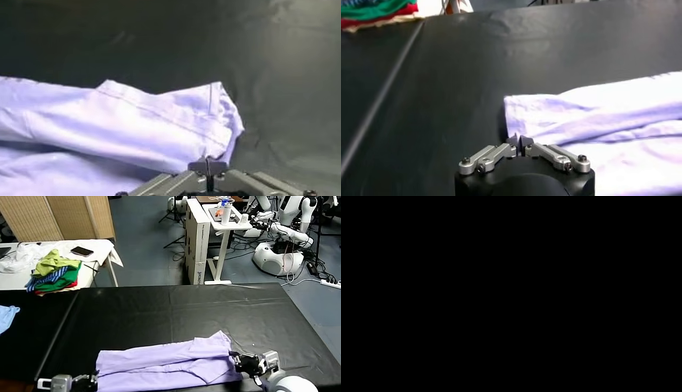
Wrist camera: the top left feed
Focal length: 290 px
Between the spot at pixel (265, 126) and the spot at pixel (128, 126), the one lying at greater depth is the spot at pixel (265, 126).
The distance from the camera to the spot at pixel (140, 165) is 26.2 cm.
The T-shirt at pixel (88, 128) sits 26.2 cm from the camera.
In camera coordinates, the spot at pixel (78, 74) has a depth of 37.4 cm.
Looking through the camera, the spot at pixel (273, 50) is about 38.9 cm away.
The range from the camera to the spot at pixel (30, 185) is 27.6 cm.
